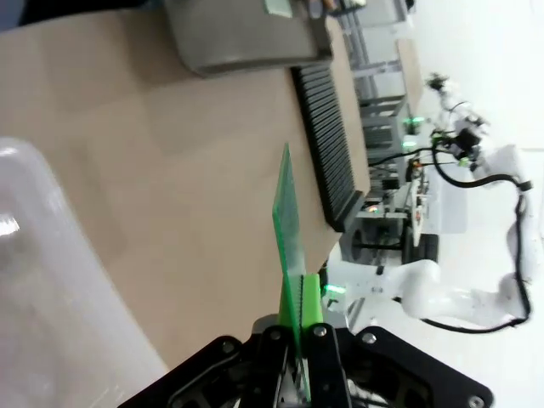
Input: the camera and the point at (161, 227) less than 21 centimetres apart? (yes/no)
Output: no
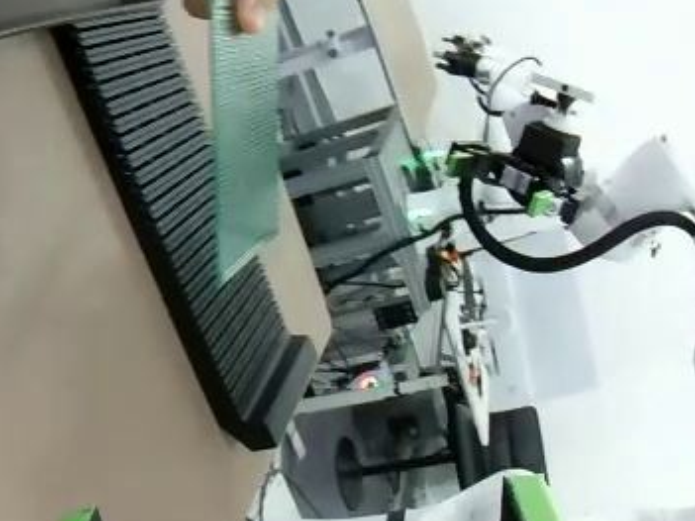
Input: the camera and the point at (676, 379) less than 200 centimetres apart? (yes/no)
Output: no
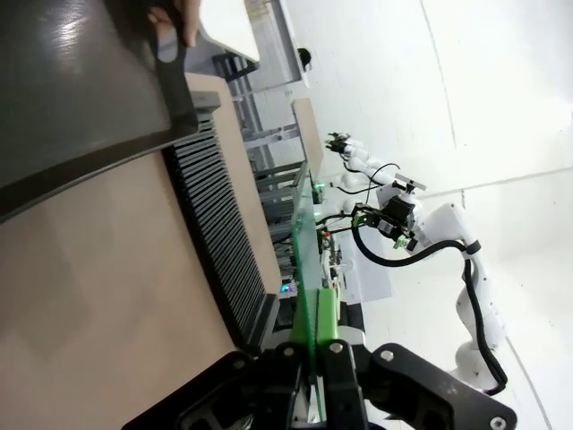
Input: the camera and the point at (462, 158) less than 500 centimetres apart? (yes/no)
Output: yes
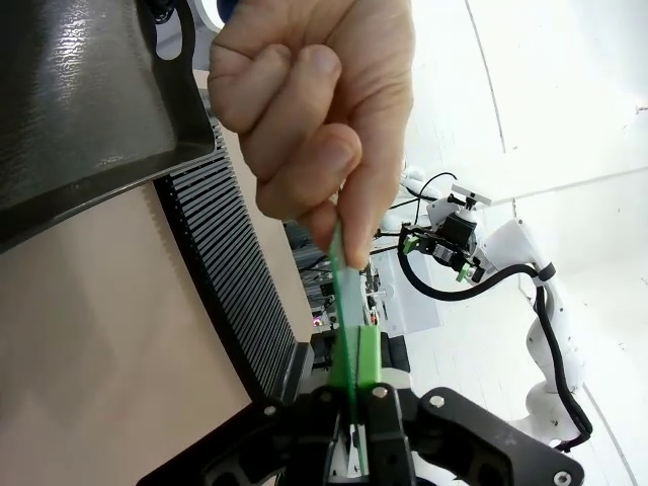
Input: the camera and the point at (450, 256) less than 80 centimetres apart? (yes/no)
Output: yes
